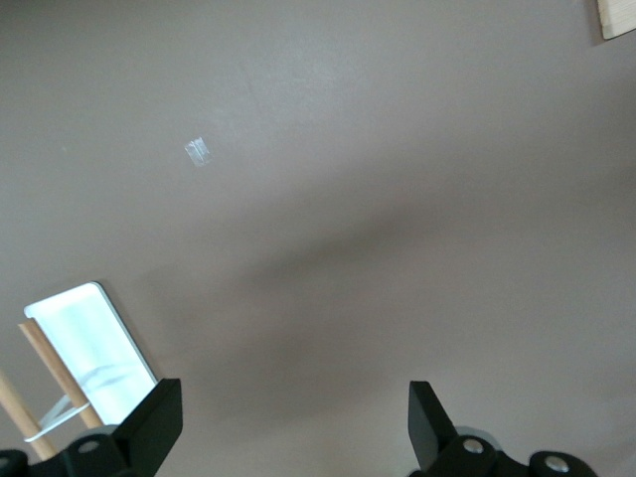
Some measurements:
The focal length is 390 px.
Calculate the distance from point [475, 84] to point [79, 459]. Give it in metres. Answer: 0.508
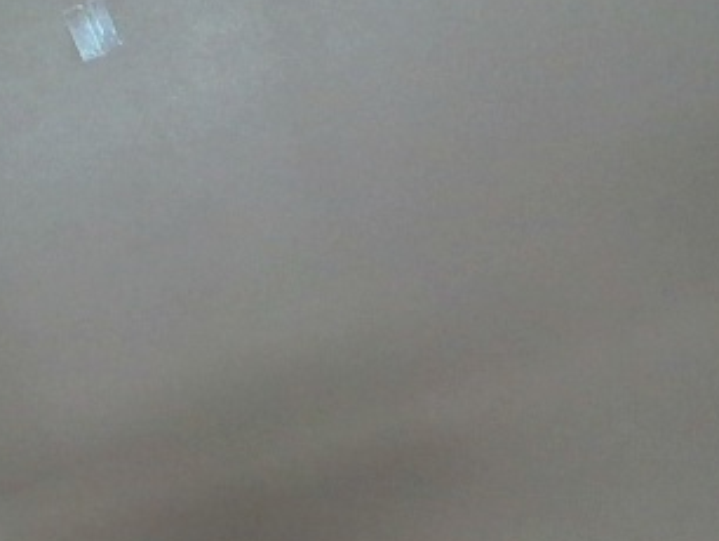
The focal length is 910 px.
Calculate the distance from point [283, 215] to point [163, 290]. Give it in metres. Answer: 0.082
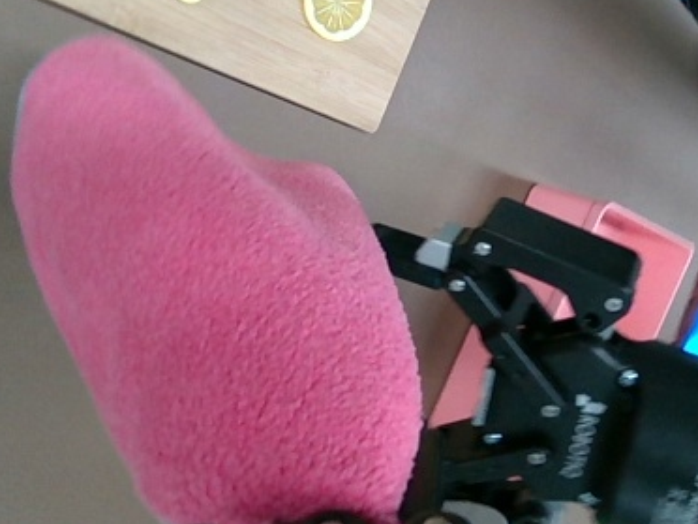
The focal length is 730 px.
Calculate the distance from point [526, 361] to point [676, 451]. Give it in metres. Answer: 0.061
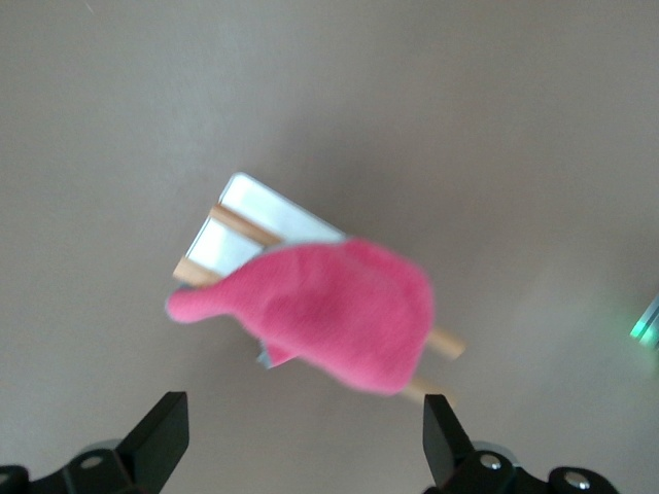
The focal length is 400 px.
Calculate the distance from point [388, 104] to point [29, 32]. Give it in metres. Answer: 0.307
